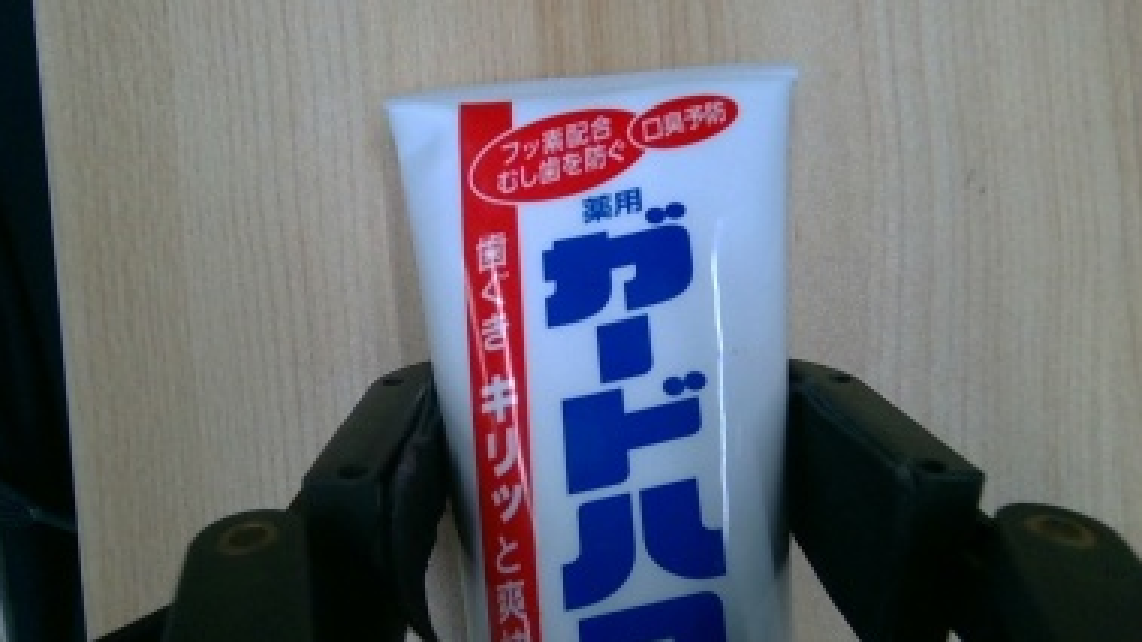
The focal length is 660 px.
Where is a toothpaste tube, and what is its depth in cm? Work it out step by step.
Location: (595, 188)
Edge pixels: (441, 394), (784, 394)
Apparent size = 784 - 441 = 343 px
True size ≈ 4.1 cm
Distance from the camera = focal length × true size / apparent size = 660 × 4.1 / 343 = 7.9 cm
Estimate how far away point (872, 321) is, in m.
0.109
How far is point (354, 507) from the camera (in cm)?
6.5
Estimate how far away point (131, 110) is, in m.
0.110
